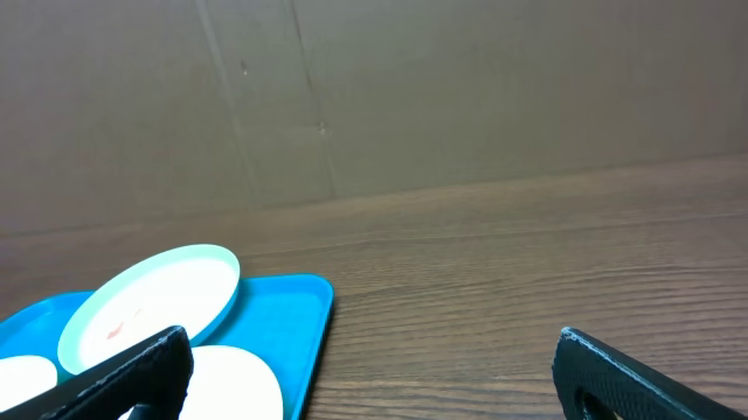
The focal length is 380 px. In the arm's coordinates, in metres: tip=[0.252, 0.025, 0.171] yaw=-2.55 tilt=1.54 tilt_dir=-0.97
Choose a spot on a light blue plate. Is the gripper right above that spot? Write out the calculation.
Light blue plate: at (153, 296)
Where the gripper would land: below the picture
Offset right in the picture ≈ -0.297 m
Offset up in the picture ≈ 0.285 m
Picture right, in the arm's axes = (cos(yaw), sin(yaw)) = (cos(-2.55), sin(-2.55)) = (-0.830, -0.558)
Picture up, in the arm's axes = (-sin(yaw), cos(yaw)) = (0.558, -0.830)
Move = offset right · picture right + offset up · picture up = -0.297 · (-0.830, -0.558) + 0.285 · (0.558, -0.830) = (0.406, -0.071) m
New position = tip + move = (0.252, 0.025) + (0.406, -0.071) = (0.658, -0.046) m
Length of the move = √(0.406² + (-0.071)²) = 0.412 m
Lined up (within 0.02 m)? 0.412 ≥ 0.02, so no
